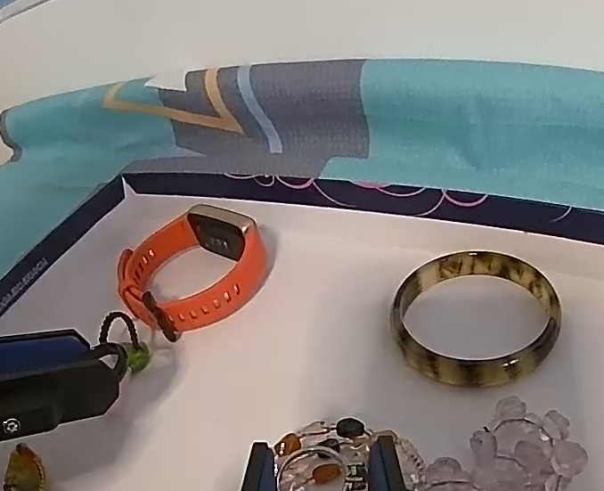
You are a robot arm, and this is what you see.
Q1. Judging by depth only, is the surface at (7, 340) nearer to the viewer than the surface at (110, 294)?
A1. yes

Q2. Check whether the distance from the camera to the surface at (12, 430) is below 7.1 in.
A2. yes

Q3. Now find how far the surface at (250, 126) is from the surface at (240, 413).
A3. 9.6 in

Q4. Tell me if the surface at (212, 448) is beyond 10 in from the camera.
A4. no

Q5. Which object has the greater depth, the surface at (250, 126) or the surface at (410, 315)?
A5. the surface at (250, 126)

Q6. What distance is the surface at (240, 413) from the camera at?
A6. 7.2 in

